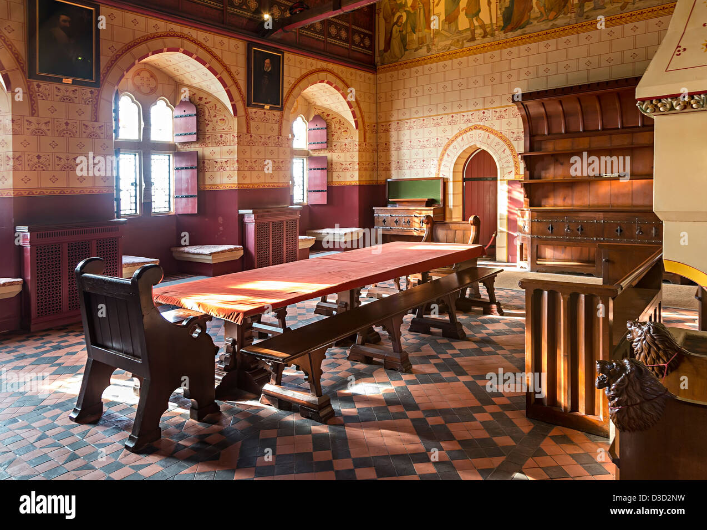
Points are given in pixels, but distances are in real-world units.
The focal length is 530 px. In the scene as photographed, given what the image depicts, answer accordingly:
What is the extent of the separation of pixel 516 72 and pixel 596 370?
8807 millimetres

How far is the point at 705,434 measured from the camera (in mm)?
2031

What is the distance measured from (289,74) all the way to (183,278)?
4603mm

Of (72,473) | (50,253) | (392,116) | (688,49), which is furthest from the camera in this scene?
(392,116)

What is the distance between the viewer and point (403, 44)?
12.5 meters

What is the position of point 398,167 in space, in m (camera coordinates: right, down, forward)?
(1.12, -2.39, 12.95)

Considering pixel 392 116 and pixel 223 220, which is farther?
pixel 392 116

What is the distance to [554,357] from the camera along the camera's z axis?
371cm

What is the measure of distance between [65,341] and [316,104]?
8606mm

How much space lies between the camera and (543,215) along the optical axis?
1013cm

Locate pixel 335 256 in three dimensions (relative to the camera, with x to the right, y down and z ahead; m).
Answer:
(-0.22, -0.09, 6.19)

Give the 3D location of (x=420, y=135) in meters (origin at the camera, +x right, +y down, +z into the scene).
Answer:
(1.58, -3.05, 12.43)

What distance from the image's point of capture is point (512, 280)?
9352mm

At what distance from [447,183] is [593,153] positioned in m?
3.32

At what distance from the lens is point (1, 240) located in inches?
253

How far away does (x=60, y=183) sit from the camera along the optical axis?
22.9ft

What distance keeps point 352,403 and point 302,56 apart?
28.5 feet

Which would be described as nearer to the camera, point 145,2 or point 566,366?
point 566,366

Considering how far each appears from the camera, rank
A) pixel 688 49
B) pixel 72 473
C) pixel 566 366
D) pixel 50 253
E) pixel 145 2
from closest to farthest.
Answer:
pixel 688 49
pixel 72 473
pixel 566 366
pixel 50 253
pixel 145 2

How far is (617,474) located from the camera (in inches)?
93.6

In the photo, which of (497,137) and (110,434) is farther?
(497,137)

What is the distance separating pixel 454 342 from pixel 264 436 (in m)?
2.84

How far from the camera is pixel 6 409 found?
4.00 metres
